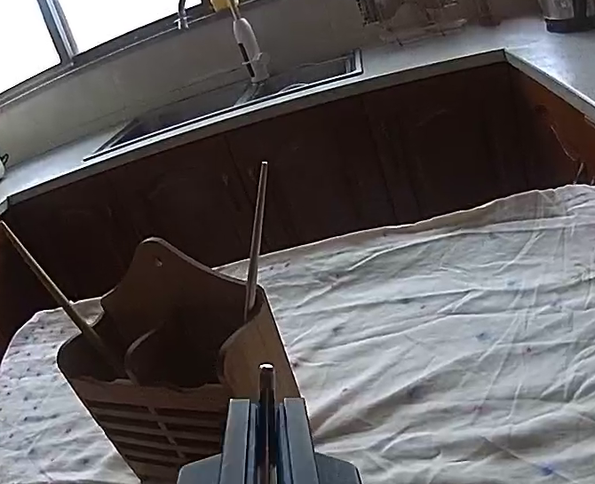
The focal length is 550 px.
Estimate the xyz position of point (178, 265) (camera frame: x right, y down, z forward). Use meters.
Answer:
(-0.079, 0.016, 0.362)

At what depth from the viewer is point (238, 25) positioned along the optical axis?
1.610m

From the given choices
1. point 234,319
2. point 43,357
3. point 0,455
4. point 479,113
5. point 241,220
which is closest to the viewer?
point 234,319

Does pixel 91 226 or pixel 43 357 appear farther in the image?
pixel 91 226

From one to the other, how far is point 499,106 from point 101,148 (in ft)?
3.647

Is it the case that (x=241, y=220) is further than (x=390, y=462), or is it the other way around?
(x=241, y=220)

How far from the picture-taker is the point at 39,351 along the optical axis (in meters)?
0.662

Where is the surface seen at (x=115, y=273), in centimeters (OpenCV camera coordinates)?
(-54.5, 9.3, 157.4)

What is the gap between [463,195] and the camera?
1.354 meters

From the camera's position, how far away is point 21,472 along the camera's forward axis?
17.84 inches

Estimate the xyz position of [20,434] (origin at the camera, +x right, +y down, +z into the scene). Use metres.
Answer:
(-0.298, 0.207, 0.511)

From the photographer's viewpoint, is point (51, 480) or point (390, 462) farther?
point (51, 480)

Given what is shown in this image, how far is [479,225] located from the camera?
0.593 m

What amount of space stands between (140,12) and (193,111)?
0.613m

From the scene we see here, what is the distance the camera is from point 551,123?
0.971m

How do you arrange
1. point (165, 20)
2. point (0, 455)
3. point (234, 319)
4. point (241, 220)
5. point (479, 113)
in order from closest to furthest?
point (234, 319), point (0, 455), point (479, 113), point (241, 220), point (165, 20)

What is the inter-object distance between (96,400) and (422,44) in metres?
1.359

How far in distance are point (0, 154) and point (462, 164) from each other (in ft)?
6.028

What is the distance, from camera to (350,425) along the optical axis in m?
0.408

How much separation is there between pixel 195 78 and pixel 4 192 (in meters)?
0.764

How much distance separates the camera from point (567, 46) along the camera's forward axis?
103.5cm

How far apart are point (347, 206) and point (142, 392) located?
3.645 feet

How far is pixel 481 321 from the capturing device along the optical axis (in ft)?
1.529
